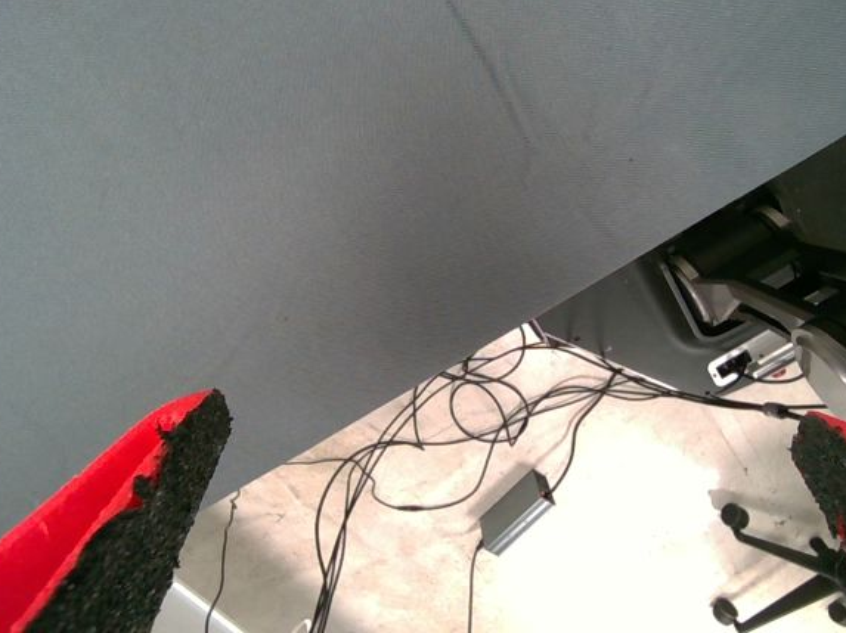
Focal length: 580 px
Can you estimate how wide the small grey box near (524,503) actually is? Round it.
about 10 cm
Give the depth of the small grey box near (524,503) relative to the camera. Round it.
about 141 cm
